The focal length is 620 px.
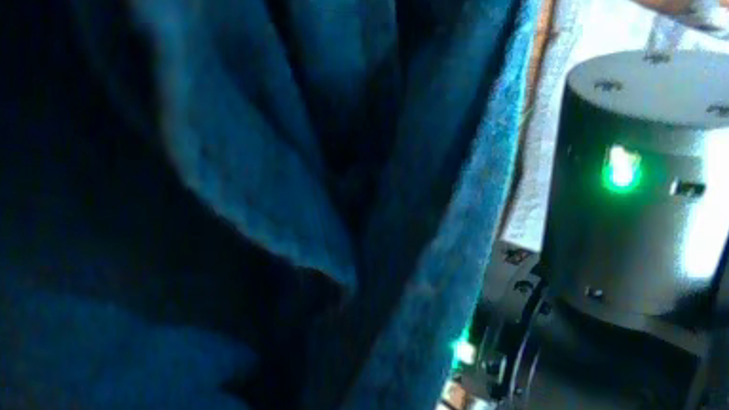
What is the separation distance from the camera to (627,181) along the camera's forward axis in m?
0.146

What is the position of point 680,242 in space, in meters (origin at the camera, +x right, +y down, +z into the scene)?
(0.073, 0.009, 0.149)

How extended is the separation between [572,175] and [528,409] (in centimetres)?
8.5

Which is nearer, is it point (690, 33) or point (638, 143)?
point (638, 143)

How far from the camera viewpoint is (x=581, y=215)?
0.158 metres

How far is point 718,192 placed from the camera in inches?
5.54

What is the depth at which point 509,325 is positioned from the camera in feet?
0.657

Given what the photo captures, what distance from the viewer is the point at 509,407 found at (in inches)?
8.05

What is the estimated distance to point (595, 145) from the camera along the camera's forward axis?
0.487ft

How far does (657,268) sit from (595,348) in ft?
0.137

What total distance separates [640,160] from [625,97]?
17 mm

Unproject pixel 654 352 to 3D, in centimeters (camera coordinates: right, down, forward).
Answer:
(8.1, 4.2, 17.7)

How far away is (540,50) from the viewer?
0.464m

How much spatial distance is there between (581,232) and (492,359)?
6.2cm

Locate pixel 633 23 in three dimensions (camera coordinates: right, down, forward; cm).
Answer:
(21.6, -14.6, 52.5)

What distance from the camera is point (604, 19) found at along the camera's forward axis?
0.507 metres

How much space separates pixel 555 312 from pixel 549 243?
0.033 metres

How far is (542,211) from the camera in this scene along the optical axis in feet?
1.555
